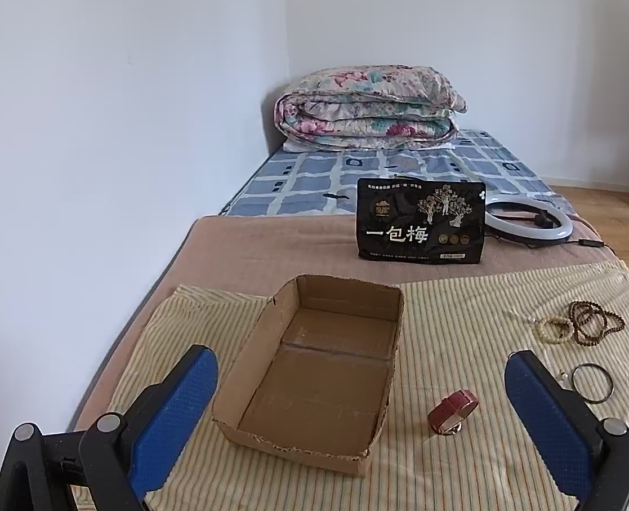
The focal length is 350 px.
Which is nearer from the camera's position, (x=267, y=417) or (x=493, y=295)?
(x=267, y=417)

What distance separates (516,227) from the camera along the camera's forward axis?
24.40 inches

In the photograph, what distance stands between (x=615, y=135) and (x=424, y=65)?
1289mm

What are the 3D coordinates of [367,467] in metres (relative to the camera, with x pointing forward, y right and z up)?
(0.291, 0.046, -0.207)

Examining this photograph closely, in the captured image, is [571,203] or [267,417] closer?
[267,417]

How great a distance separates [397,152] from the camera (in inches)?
49.88

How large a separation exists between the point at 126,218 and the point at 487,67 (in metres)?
1.74

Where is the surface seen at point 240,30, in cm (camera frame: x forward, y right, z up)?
(95.2, -26.5, 72.9)

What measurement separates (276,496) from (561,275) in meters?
0.59

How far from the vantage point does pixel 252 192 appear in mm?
1036

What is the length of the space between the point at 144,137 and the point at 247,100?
0.60 meters

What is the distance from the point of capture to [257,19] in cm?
107.2

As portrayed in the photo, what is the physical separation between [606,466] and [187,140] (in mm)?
852

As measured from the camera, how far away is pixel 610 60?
1.19m

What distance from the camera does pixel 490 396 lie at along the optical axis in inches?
14.19

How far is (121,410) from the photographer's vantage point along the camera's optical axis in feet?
1.28

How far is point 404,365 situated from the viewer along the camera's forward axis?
425 millimetres

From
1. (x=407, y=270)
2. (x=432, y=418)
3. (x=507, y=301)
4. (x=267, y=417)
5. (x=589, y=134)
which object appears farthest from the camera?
(x=589, y=134)

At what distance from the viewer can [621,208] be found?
1.40m

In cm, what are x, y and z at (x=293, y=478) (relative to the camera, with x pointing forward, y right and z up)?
(31.3, -2.9, -23.4)

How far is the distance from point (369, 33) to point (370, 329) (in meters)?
1.55

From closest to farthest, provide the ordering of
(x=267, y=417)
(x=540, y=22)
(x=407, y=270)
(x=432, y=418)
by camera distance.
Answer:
(x=432, y=418), (x=267, y=417), (x=407, y=270), (x=540, y=22)
